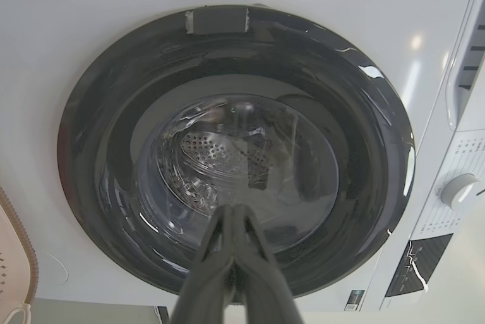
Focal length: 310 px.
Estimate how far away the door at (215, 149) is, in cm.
44.0
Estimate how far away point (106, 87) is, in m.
0.400
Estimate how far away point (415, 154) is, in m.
0.466
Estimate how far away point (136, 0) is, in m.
0.368
